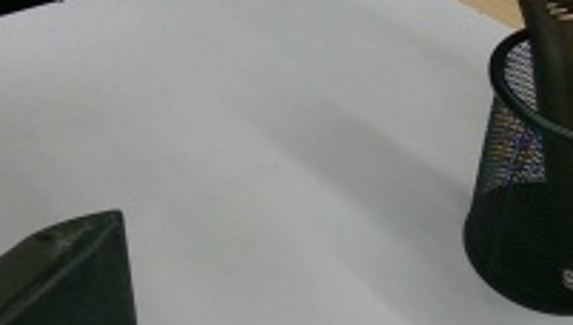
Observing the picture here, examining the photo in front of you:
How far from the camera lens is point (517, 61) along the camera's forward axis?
10.06 inches

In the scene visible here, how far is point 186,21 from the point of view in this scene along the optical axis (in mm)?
469

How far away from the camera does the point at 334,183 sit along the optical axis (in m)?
0.331

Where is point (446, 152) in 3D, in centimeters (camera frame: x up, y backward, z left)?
(0.6, -34.6, -9.2)

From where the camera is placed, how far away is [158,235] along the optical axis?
0.310m

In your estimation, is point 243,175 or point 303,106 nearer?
point 243,175

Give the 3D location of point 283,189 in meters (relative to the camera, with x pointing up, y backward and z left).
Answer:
(-0.014, -0.329, 0.000)

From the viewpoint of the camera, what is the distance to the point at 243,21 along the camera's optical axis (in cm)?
46.7

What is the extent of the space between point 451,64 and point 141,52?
0.209 meters

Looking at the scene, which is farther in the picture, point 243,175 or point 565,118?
point 243,175

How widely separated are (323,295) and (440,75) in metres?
0.194

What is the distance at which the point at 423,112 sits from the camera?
1.229ft

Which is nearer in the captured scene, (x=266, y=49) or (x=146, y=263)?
(x=146, y=263)

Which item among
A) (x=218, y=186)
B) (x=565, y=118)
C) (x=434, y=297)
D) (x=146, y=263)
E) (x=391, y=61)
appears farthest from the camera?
(x=391, y=61)

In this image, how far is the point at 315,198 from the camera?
1.061ft

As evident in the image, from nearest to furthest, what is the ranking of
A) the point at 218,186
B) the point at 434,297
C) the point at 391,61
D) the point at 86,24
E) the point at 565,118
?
the point at 565,118 → the point at 434,297 → the point at 218,186 → the point at 391,61 → the point at 86,24

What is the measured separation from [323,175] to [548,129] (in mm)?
150

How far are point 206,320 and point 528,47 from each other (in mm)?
179

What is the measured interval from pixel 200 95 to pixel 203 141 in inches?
1.78

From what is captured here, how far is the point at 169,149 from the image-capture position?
35.8 cm

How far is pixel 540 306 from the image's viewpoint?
0.258 meters

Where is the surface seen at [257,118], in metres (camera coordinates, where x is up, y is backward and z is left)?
(0.026, -0.378, 0.015)

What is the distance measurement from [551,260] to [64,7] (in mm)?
397
